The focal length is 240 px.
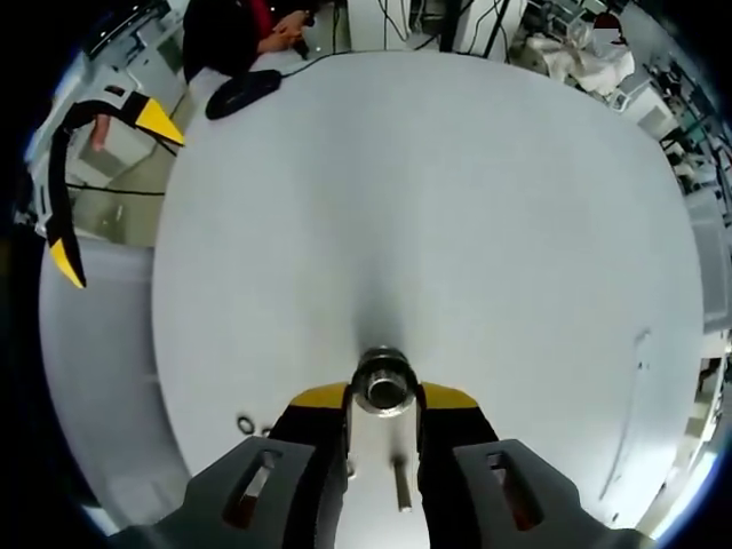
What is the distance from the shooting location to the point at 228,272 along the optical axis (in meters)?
0.18

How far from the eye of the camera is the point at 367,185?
0.19 m

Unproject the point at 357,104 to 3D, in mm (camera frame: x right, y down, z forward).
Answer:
(-17, -184, 207)

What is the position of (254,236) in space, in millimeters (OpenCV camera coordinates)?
(-102, -37, 187)

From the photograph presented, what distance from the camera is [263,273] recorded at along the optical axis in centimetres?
18.2

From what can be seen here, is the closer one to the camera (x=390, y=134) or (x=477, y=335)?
(x=477, y=335)

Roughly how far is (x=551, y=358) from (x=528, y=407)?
0.05 meters

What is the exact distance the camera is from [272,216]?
18.9 centimetres

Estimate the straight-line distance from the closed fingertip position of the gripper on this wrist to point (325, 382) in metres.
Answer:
0.06

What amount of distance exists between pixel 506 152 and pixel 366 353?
231mm

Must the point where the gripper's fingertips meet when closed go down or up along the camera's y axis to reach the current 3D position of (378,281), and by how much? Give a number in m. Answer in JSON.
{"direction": "up", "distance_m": 0.060}

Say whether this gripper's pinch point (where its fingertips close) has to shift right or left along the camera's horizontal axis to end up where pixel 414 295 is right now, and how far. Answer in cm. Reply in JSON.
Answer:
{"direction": "right", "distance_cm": 2.6}

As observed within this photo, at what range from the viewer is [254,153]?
0.20m

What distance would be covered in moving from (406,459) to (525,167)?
29.0cm

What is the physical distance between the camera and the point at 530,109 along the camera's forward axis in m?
0.21

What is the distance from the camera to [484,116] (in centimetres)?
20.3

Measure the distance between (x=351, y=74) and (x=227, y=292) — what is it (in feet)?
0.92

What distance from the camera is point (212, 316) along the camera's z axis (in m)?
0.18

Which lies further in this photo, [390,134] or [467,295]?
[390,134]

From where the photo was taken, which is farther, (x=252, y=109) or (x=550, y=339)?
(x=252, y=109)

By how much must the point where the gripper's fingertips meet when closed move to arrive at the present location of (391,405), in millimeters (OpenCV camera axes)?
(5, 0, -17)

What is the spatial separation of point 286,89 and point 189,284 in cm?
24.9

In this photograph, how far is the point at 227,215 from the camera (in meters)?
0.19

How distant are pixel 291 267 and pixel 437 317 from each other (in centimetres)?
11.8

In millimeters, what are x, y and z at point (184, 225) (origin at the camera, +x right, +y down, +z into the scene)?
(-198, -57, 193)
